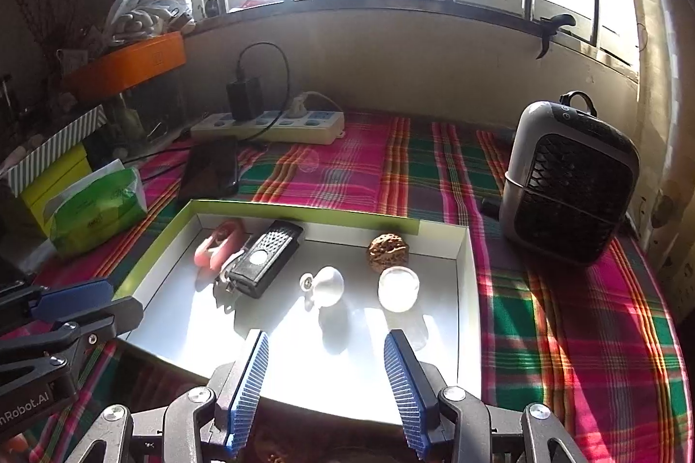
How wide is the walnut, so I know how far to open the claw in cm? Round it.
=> 3 centimeters
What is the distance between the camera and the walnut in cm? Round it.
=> 21 centimeters
